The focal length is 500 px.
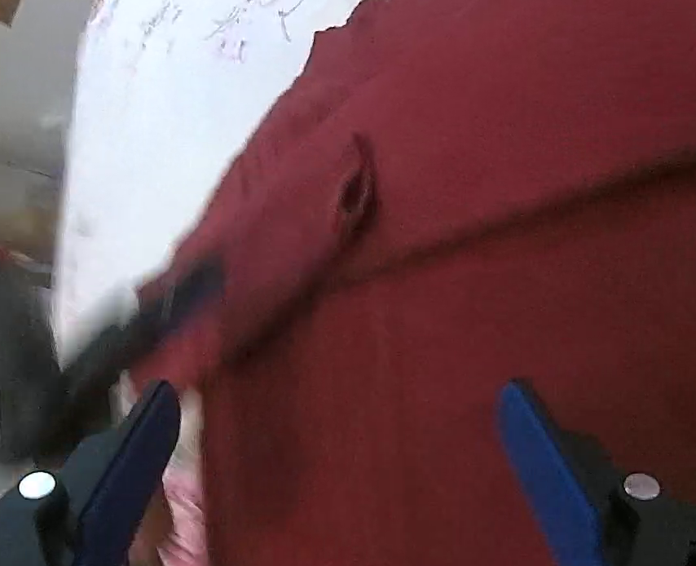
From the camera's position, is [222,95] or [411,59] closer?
[411,59]

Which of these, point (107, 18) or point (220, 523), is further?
point (107, 18)

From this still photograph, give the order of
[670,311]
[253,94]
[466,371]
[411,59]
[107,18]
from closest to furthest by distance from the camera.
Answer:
1. [670,311]
2. [466,371]
3. [411,59]
4. [253,94]
5. [107,18]

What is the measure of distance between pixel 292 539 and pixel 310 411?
0.096 m

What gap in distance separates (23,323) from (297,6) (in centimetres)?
41.7

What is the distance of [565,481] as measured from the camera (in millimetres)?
78

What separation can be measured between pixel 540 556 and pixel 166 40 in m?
0.876

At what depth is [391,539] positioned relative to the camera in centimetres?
26.1

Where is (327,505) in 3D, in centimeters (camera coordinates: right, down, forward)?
(-1.3, 14.3, 30.0)

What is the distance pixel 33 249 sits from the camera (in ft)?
7.129

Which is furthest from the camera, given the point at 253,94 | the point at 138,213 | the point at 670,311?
the point at 138,213

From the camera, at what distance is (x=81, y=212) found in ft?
2.950

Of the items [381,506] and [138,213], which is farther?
[138,213]

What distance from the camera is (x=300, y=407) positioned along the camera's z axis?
1.088 feet

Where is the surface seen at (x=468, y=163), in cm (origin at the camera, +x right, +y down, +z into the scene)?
(6.7, -6.6, 26.6)

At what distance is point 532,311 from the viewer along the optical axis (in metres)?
0.226

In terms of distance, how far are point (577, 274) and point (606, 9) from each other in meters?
0.140

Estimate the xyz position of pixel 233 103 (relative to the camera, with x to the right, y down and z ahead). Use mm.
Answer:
(-130, -204, 532)

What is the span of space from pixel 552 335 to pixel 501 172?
89 mm

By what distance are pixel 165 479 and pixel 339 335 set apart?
0.282 m

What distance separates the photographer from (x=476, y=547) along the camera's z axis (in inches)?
8.79

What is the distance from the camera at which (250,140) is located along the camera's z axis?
18.07 inches

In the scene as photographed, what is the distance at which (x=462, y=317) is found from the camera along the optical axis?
0.254 m
